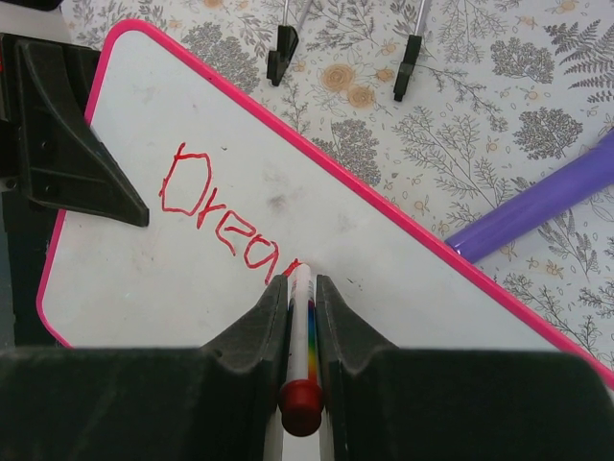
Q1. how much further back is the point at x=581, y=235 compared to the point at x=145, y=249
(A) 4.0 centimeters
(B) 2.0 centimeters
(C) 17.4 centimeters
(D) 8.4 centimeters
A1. D

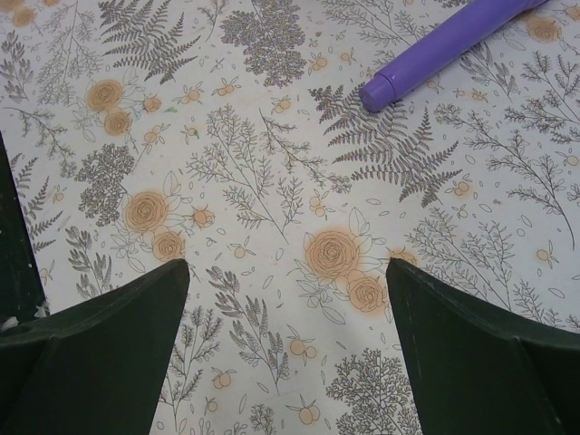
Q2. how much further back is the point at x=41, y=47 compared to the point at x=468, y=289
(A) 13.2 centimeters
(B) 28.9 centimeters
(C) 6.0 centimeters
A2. A

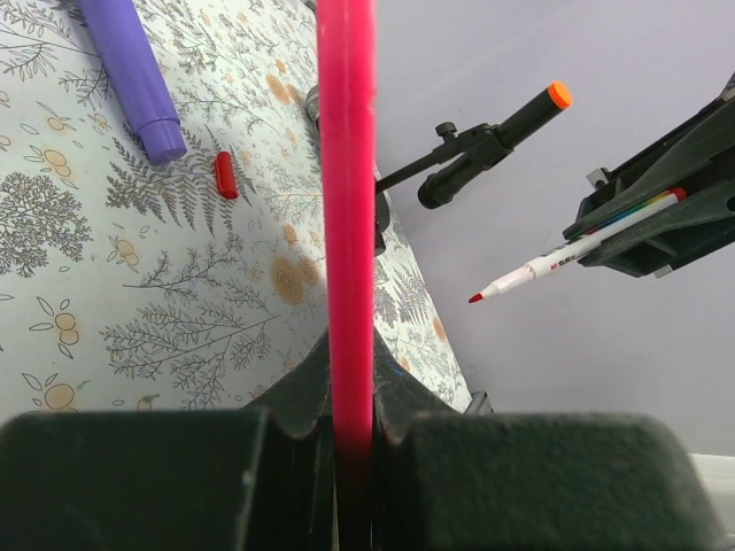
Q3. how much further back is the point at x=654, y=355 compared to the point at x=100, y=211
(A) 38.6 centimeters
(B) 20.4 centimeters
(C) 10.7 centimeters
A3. A

